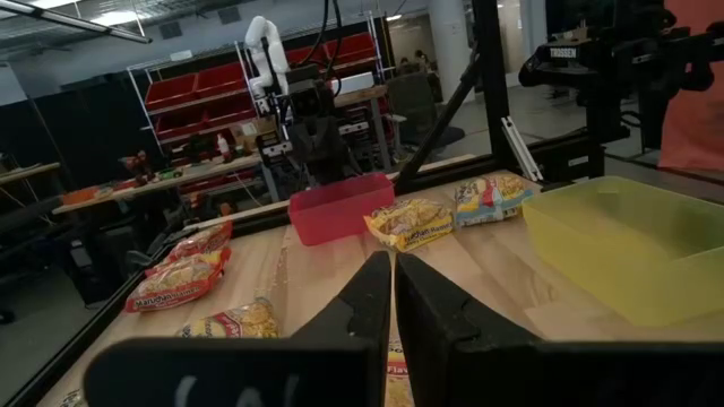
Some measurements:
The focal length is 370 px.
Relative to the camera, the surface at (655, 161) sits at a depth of 279 cm.
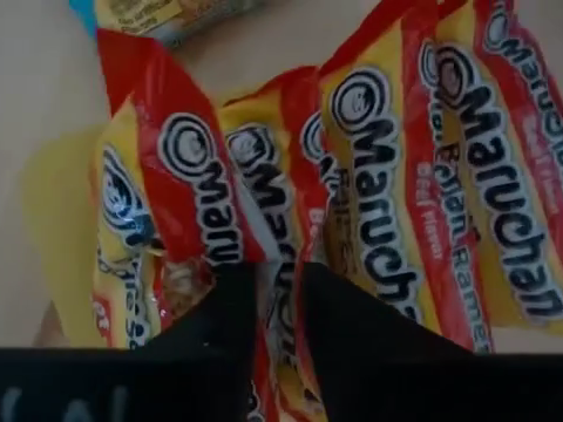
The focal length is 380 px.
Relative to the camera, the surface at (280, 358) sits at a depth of 10 cm.
